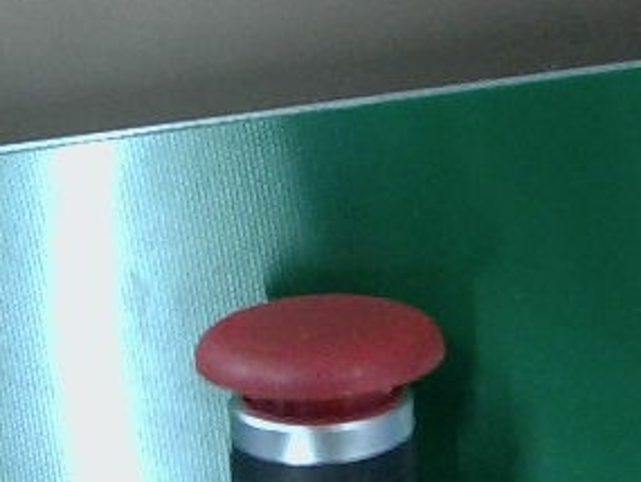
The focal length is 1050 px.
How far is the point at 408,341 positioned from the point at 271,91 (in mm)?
103

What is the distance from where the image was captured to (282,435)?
164 mm

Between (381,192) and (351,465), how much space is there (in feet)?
0.15

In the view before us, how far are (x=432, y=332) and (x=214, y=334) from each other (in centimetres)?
3.6

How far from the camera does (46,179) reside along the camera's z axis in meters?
0.19

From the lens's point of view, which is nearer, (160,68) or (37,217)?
(37,217)

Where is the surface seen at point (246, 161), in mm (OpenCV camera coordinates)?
(-13, -14, 183)

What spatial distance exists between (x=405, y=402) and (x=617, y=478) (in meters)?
0.04

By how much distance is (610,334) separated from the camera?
6.97 inches

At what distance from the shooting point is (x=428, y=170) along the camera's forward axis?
17.8cm

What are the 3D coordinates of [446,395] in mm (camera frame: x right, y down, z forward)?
(22, 27, 184)

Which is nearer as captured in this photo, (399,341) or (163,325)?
(399,341)

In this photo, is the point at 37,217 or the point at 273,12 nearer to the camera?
the point at 37,217

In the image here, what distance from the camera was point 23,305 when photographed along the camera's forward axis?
0.641ft

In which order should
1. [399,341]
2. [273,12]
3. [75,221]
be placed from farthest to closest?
1. [273,12]
2. [75,221]
3. [399,341]

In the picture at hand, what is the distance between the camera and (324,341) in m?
0.17

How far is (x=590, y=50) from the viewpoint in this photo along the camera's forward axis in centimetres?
23.9

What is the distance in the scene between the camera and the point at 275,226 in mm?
184

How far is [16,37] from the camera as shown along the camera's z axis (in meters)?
0.26

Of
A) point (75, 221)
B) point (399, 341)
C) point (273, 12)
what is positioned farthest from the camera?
point (273, 12)

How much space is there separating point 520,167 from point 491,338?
0.098 feet

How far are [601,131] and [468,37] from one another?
7.9 cm

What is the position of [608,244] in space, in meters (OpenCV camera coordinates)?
(0.048, 0.001, 0.175)
